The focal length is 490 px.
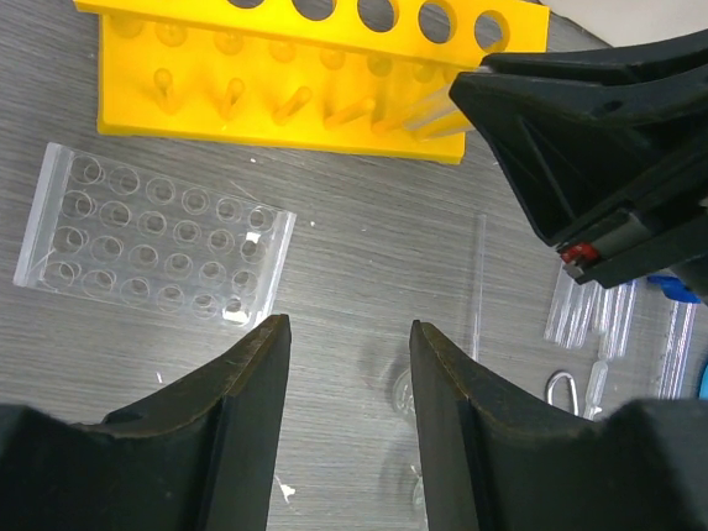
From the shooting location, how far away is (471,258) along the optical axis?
0.37 metres

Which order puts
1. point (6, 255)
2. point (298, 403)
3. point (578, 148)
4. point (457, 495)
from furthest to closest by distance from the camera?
point (298, 403) → point (6, 255) → point (578, 148) → point (457, 495)

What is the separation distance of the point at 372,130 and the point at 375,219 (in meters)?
0.06

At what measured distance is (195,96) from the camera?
0.28m

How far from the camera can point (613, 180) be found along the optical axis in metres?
0.17

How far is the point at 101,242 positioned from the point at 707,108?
0.29 m

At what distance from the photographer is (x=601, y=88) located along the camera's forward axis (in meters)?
0.15

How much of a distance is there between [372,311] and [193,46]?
0.20m

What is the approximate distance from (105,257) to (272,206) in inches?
4.08

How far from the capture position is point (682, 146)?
0.417 feet

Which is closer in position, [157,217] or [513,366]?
[157,217]

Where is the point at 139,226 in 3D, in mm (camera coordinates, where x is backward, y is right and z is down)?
(-290, -129, -23)

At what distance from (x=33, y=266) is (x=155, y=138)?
0.323ft

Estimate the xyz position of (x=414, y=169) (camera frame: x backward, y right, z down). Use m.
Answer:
(-0.346, 0.043, -0.068)

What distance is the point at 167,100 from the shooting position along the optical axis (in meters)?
0.27

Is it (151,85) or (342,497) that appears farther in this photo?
(342,497)

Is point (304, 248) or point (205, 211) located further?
point (304, 248)

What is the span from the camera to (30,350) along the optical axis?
278 millimetres

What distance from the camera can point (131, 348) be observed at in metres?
0.30

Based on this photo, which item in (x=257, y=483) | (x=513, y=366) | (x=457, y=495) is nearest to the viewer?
(x=457, y=495)

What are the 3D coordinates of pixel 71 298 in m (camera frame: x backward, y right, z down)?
(-0.283, -0.166, 0.019)

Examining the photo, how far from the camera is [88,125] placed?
27.7 centimetres

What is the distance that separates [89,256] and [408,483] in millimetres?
277
